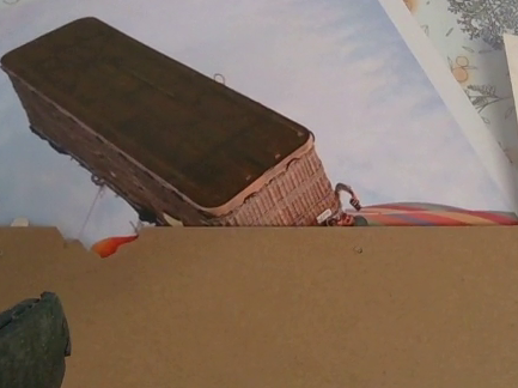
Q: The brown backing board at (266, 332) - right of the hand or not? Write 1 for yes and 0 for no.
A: 0
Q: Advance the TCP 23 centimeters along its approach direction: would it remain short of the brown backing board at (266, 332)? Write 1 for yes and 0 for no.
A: 0
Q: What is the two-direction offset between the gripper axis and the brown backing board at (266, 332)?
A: left 1.8 centimeters; down 12.0 centimeters
